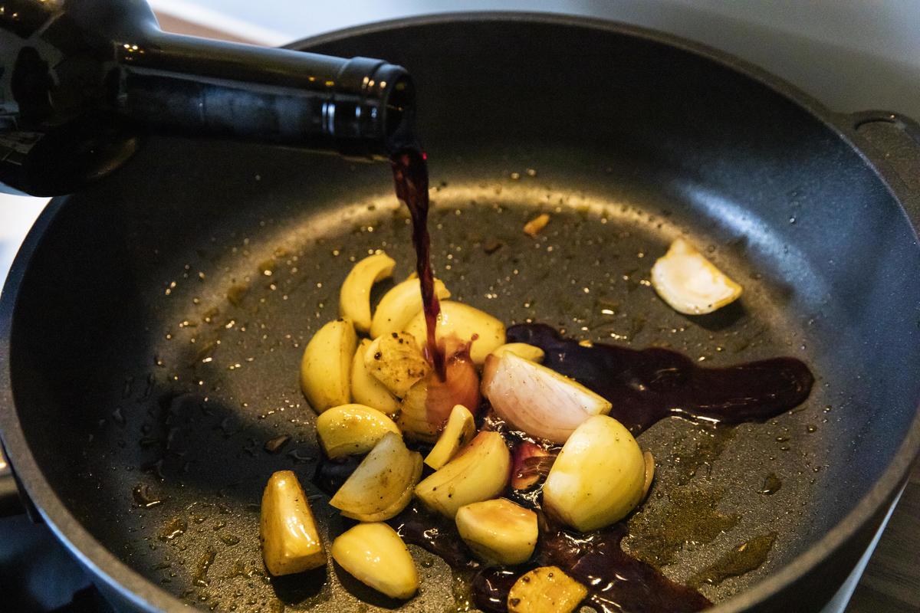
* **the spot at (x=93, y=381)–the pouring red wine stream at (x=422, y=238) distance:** 13.2 centimeters
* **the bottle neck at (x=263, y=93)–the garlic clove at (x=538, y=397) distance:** 13.8 centimeters
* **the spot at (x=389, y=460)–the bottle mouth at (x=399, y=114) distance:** 11.2 centimeters
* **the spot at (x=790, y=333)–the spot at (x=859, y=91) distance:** 9.4 centimeters
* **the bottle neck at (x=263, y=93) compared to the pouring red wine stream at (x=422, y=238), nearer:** the bottle neck
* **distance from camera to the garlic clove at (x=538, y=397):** 41.7 centimeters
